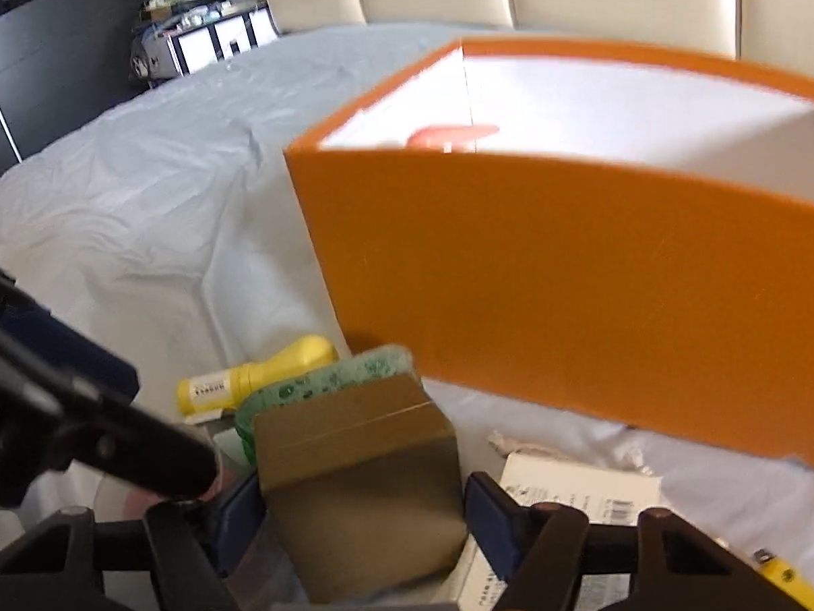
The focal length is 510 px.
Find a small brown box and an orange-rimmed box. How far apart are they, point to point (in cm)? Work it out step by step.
Small brown box: at (359, 466), depth ≈ 12.9 cm
Orange-rimmed box: at (666, 241), depth ≈ 13.3 cm
Gap across the image ≈ 11.3 cm
Depth gap = 13.3 - 12.9 = 0.4 cm
Straight-line distance = √(gap across the image² + depth gap²) = √(11.3² + 0.4²) = 11.3 cm
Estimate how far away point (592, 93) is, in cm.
28.4
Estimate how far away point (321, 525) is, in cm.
13.2
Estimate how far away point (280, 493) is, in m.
0.13
